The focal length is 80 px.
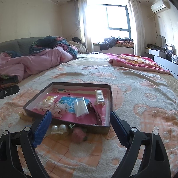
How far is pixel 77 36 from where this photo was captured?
2.393m

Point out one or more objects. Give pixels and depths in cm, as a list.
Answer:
- dark headband [96,114]: 22.7 cm

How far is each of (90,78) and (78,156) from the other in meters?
0.446

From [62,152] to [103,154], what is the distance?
0.091m

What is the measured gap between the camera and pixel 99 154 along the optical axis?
141 millimetres

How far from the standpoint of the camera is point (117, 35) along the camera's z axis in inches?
103.93

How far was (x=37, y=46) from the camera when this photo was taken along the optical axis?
3.232 ft

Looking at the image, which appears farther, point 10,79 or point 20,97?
point 10,79

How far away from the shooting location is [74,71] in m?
0.606

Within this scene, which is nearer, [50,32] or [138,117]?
[138,117]

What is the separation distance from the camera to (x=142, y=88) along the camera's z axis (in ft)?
1.295

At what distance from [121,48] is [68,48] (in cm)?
199.8

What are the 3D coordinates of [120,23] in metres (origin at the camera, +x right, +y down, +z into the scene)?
(1.326, -2.566, 2.388)

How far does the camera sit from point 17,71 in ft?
1.809

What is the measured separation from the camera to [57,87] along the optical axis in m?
0.423

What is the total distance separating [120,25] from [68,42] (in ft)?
7.309

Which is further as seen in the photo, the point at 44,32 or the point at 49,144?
the point at 44,32

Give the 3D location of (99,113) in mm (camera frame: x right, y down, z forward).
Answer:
(36, 80, 261)
